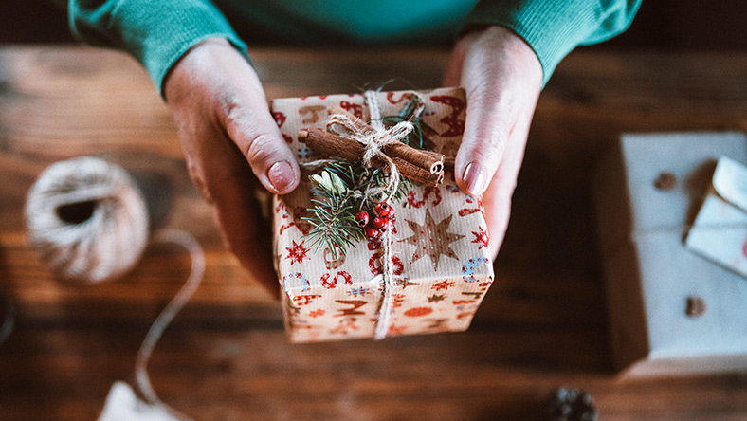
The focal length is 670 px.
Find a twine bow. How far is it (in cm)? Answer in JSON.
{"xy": [373, 141], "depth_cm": 37.4}
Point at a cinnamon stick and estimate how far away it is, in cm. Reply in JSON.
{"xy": [357, 153], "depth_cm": 38.2}
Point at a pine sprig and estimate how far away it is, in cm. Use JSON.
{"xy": [357, 189], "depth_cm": 38.2}
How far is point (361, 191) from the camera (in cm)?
38.3
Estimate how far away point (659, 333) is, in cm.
53.3
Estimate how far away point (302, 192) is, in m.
0.39
